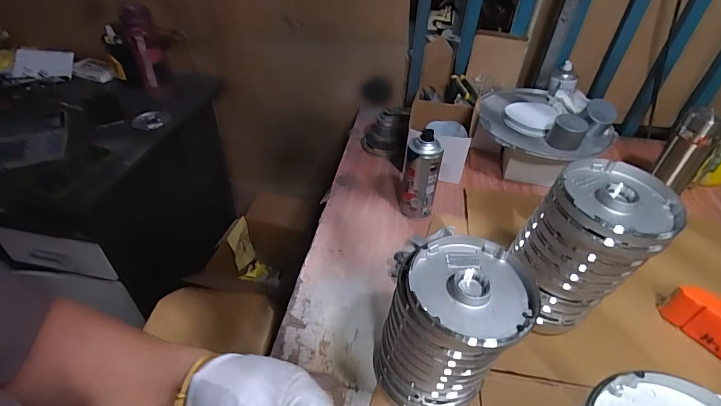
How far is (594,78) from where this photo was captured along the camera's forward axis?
0.931 metres

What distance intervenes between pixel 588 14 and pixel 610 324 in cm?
64.8

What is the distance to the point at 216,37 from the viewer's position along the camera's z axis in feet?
3.301

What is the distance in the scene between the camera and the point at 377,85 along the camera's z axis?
40.74 inches

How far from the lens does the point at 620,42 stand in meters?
0.865

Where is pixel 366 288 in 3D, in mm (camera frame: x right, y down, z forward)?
(9, 138, 635)

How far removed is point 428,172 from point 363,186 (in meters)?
0.175

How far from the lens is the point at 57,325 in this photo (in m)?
0.300

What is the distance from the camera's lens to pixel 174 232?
2.814 ft

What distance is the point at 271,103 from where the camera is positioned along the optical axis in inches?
43.98

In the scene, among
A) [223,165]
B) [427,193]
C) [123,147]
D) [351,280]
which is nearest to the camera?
[351,280]

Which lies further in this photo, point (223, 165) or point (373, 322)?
point (223, 165)

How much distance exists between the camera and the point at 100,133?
2.840 feet

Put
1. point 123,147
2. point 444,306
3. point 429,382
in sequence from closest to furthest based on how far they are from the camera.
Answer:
point 444,306
point 429,382
point 123,147

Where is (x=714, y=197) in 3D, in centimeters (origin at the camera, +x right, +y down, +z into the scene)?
(71.7, -1.1, 79.4)

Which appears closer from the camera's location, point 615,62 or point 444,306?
point 444,306

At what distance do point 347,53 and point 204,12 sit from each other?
36.2cm

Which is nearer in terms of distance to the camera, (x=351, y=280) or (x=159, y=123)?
(x=351, y=280)

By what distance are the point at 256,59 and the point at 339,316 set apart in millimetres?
757

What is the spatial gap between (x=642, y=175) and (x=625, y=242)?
0.126 m

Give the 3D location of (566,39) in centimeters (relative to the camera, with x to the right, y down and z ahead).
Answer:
(45.5, -36.2, 86.7)

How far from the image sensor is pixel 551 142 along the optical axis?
0.772 metres

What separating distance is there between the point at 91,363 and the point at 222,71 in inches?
36.47
